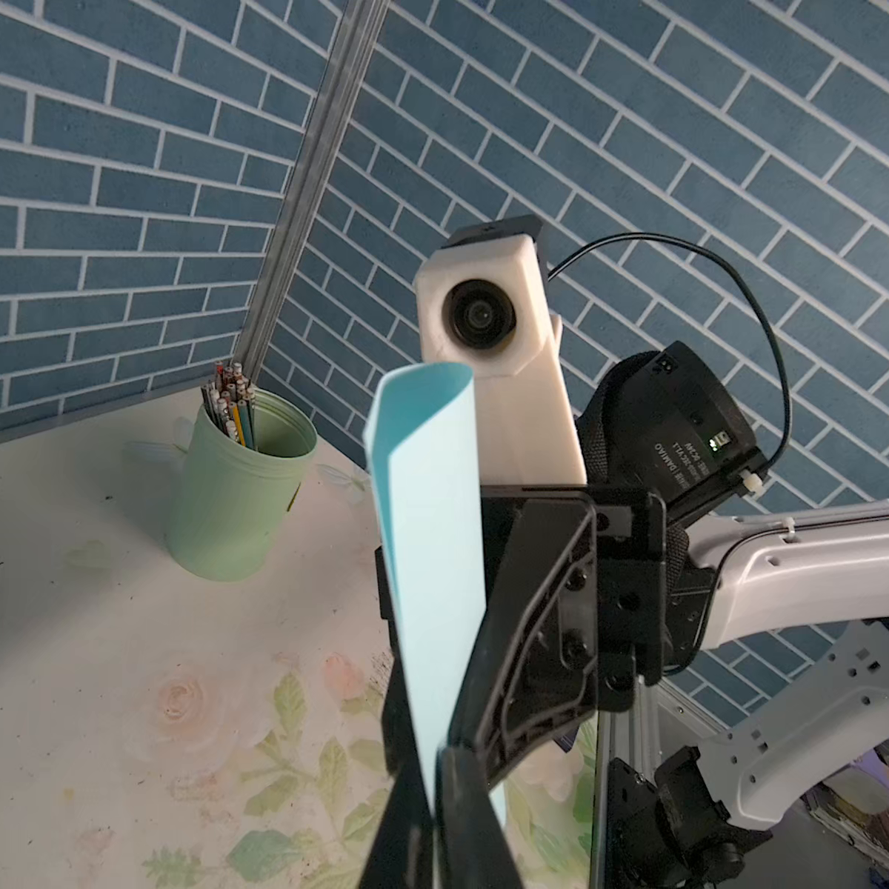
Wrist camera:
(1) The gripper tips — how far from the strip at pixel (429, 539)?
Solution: 4.4 centimeters.
